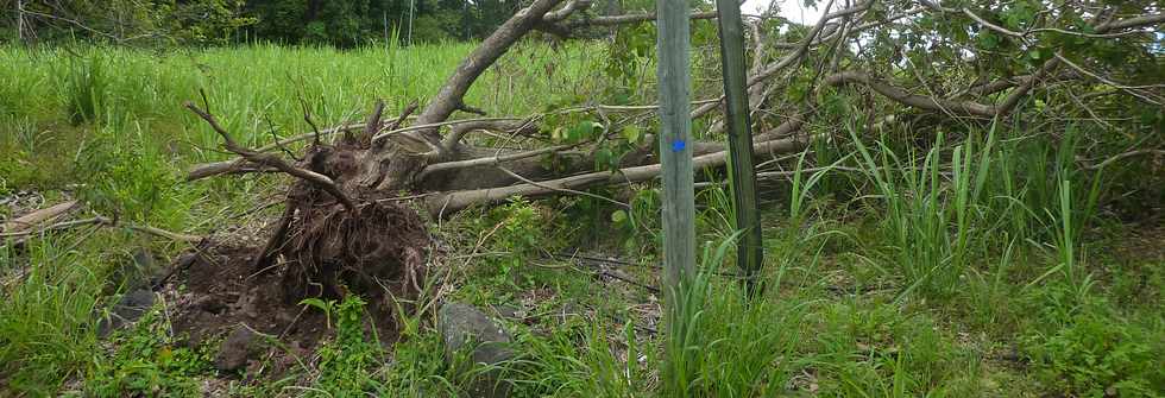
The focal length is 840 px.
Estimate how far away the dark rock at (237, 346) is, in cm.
298.8
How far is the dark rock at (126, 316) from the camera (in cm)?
326.4
